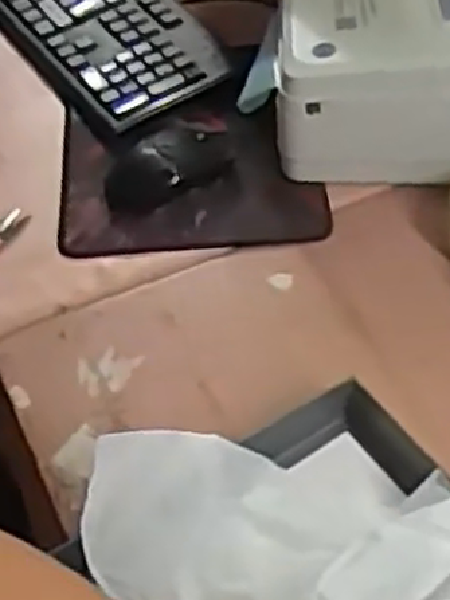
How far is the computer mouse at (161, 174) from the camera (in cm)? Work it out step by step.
Edge pixels: (104, 196), (227, 135)
Physical size ≈ 11.2 cm
Size in pixels = √((227 − 104)² + (196 − 135)²) = 137 px
Focal length ≈ 1040 px
Depth = focal length × physical size ÷ size in pixels = 1040 × 11.2 ÷ 137 = 85.0 cm
